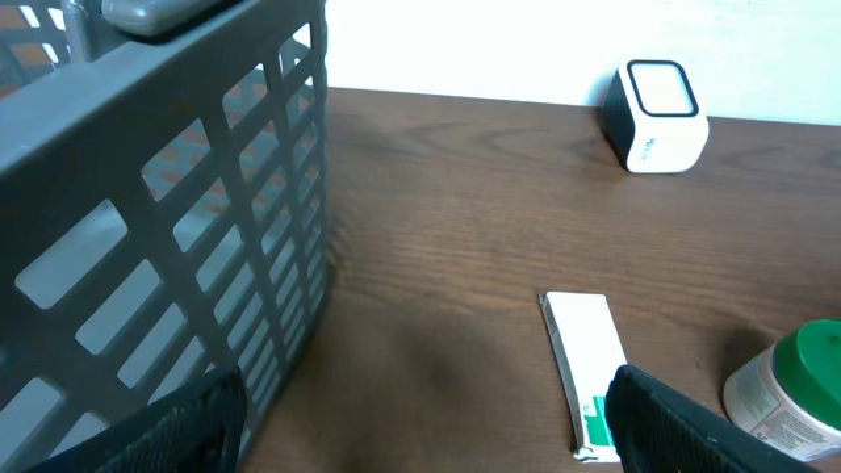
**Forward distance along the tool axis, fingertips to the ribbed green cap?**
129mm or so.

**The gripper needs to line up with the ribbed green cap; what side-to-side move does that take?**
Roughly 233mm to the right for the ribbed green cap.

